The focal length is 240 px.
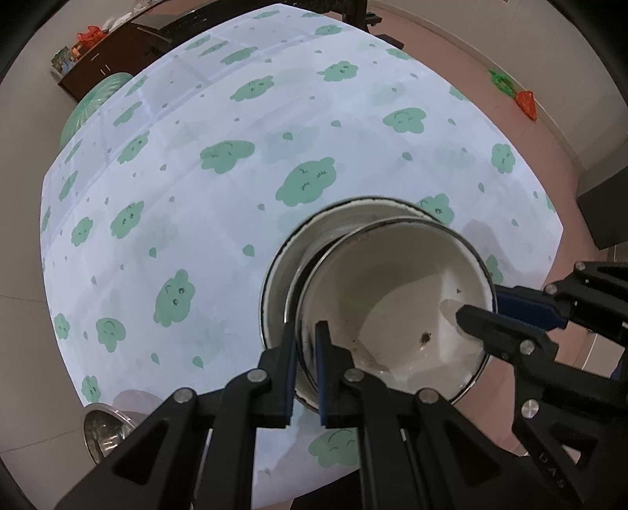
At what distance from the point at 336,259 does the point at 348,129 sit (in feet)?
0.68

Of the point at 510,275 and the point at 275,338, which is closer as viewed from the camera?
the point at 275,338

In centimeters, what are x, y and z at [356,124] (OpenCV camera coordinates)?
(5.9, -17.3, 24.6)

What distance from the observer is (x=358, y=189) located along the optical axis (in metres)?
0.23

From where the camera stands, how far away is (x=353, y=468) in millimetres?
173

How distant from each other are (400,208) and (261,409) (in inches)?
6.00

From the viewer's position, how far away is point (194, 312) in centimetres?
22.5

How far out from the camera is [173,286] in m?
0.23

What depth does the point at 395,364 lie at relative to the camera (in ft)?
0.49

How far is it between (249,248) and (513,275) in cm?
29.9

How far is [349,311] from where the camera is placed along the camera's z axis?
149mm

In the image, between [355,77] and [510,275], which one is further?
[355,77]

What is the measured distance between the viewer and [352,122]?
247 millimetres

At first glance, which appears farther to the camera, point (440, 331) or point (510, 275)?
point (510, 275)

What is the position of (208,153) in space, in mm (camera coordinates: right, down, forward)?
(-121, -141, 252)

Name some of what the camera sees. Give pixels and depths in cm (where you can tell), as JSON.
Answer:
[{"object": "white enamel bowl", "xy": [392, 297], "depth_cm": 14.9}, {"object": "table", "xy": [195, 196], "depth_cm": 24.3}, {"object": "steel bowl", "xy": [103, 430]}]

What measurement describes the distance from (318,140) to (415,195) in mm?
123

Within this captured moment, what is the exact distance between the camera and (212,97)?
0.27m
